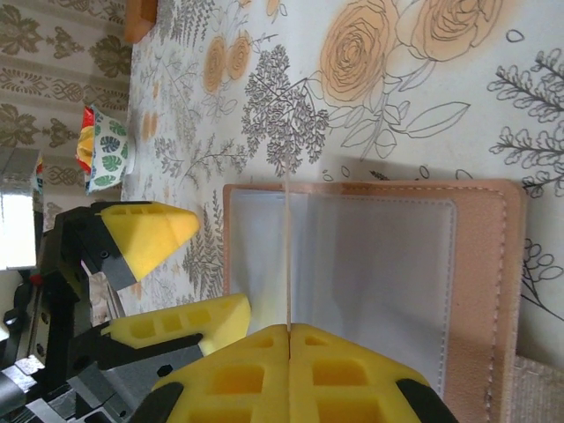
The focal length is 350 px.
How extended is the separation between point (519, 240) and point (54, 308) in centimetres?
19.7

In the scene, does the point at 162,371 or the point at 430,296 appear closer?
the point at 430,296

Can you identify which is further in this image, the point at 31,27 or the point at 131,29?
the point at 31,27

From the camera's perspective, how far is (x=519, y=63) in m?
0.084

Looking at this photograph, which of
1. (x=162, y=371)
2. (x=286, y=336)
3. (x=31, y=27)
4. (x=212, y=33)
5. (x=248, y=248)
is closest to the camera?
(x=286, y=336)

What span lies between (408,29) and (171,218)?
0.187 meters

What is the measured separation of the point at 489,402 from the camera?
0.279 feet

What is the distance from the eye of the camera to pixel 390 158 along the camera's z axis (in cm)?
11.6

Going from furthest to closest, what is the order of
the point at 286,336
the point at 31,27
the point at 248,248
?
the point at 31,27
the point at 248,248
the point at 286,336

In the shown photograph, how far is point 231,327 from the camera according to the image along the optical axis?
0.155m

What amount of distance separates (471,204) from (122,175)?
0.470 m

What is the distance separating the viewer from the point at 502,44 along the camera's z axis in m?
0.088

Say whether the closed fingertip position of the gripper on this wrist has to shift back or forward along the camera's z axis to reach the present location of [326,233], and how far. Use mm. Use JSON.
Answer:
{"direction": "forward", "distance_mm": 45}

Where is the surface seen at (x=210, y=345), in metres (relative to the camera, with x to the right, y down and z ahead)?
(-0.030, 0.055, 0.140)

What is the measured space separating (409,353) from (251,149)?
0.443ft

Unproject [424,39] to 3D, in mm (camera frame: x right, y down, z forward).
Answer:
(44, -54, 107)

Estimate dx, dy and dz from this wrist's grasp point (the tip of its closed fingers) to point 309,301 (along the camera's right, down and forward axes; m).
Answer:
(0.009, 0.003, 0.052)

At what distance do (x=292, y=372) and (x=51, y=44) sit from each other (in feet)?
2.176

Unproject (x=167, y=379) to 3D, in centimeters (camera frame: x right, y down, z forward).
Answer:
(-2.2, 3.2, 6.5)

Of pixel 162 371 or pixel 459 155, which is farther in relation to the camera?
pixel 162 371

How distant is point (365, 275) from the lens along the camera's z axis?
12.1 centimetres

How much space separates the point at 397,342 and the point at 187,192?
22.2cm

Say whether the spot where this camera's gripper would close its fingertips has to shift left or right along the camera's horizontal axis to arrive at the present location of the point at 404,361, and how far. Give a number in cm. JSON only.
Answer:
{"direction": "right", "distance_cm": 3.6}

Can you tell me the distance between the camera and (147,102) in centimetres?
42.8

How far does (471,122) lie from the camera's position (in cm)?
9.4

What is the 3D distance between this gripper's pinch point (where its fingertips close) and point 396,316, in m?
0.038

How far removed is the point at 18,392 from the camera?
13.7cm
